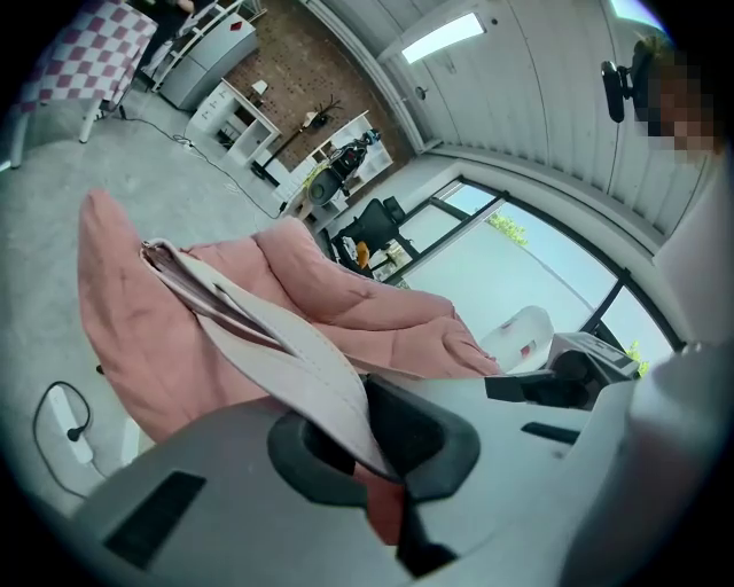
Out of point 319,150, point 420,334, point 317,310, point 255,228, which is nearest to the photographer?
point 420,334

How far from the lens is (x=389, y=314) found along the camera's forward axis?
1.938ft

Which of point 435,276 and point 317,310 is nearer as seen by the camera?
point 317,310

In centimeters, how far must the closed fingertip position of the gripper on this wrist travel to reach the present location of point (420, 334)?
41.7

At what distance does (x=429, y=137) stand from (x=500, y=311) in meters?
3.978

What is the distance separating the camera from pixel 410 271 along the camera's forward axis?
8.239ft

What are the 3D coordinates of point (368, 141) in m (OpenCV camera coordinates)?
(0.017, -1.899, 1.811)

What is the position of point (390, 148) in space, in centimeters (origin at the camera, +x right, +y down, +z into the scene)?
(51.5, -317.6, 322.4)

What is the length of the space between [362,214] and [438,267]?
1252 mm

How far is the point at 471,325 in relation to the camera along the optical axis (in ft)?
5.729

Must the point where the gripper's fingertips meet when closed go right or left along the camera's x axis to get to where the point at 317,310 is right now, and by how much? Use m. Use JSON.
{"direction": "left", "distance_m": 0.188}

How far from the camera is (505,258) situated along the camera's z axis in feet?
5.917

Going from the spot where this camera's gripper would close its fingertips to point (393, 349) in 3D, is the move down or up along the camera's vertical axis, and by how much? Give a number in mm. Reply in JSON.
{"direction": "down", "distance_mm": 115}

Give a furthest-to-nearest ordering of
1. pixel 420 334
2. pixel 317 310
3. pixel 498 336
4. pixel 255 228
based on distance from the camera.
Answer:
pixel 255 228 → pixel 498 336 → pixel 317 310 → pixel 420 334

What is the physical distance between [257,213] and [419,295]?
7.104ft

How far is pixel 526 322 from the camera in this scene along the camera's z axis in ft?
2.955

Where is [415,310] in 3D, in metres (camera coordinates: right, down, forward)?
(0.168, 0.067, 0.591)

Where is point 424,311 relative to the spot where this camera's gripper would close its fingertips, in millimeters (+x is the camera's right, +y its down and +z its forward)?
(192, 17, 477)

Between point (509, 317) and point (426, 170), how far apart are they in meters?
3.077

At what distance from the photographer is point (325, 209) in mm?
3667

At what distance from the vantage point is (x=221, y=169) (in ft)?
5.350

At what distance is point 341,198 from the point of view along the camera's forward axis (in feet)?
10.543

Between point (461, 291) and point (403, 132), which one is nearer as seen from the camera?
point (461, 291)

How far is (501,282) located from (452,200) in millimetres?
1918

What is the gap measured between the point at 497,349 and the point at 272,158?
4.362 metres

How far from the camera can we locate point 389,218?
2209mm
